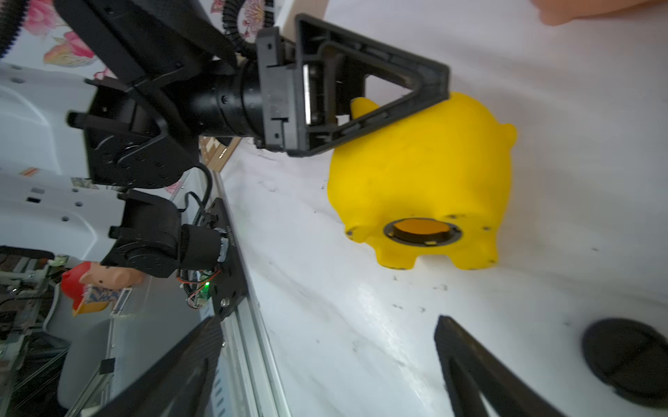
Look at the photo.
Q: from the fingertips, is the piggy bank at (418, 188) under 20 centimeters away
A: Yes
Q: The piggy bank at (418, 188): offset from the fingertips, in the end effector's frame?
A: Right: 4.5 centimeters, up: 4.0 centimeters, forward: 4.5 centimeters
